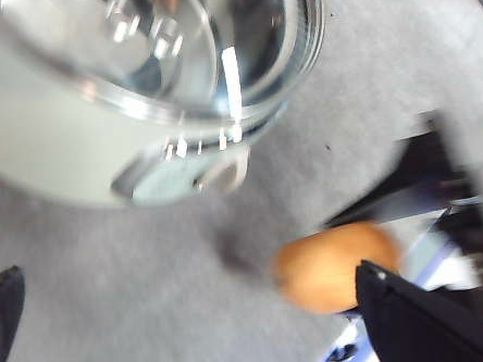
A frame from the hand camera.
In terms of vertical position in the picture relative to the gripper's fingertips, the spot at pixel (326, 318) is further down.
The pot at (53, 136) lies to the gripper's left.
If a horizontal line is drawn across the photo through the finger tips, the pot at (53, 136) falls above it.
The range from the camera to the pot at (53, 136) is 24.3 centimeters.
